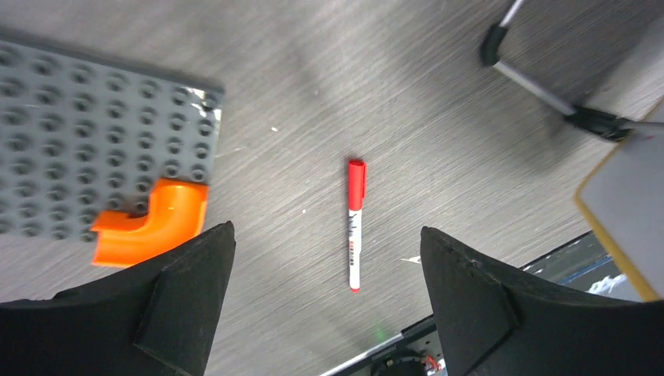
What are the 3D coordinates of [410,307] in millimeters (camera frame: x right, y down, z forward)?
(87, 129, 372)

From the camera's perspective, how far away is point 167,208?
215mm

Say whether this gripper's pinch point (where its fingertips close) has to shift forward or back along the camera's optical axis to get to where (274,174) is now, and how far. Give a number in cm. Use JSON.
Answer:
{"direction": "forward", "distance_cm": 9.5}

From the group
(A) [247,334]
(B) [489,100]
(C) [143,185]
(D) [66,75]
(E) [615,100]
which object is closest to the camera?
(D) [66,75]

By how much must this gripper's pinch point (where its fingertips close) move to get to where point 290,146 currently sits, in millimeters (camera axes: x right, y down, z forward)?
(-26, -48, 86)

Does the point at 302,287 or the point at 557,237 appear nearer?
the point at 302,287

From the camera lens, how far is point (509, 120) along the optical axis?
0.847 feet

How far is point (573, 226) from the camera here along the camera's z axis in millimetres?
347

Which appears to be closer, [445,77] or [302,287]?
[445,77]

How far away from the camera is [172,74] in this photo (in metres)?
0.195

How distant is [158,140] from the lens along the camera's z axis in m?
0.207

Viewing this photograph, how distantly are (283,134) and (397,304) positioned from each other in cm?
23.3

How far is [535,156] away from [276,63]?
0.739 feet

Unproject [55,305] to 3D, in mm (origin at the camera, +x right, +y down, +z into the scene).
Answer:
(-45, 19, 55)

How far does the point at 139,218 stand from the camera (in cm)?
22.5

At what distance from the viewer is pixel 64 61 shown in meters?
0.176

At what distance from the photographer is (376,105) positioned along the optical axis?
231 millimetres

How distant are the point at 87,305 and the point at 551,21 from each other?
281 millimetres

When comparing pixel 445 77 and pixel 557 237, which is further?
pixel 557 237

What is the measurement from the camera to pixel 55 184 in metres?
0.210

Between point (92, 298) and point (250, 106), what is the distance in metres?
0.165

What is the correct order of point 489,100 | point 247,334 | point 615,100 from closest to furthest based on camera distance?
point 489,100, point 615,100, point 247,334

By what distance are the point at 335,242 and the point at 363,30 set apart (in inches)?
6.66

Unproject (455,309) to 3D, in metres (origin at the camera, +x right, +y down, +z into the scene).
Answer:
(0.040, 0.038, 0.108)

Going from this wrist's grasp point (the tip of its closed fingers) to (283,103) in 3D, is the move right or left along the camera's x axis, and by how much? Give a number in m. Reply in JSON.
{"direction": "left", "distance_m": 0.029}

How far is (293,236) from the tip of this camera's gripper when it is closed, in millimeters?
136

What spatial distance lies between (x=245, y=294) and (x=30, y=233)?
164mm
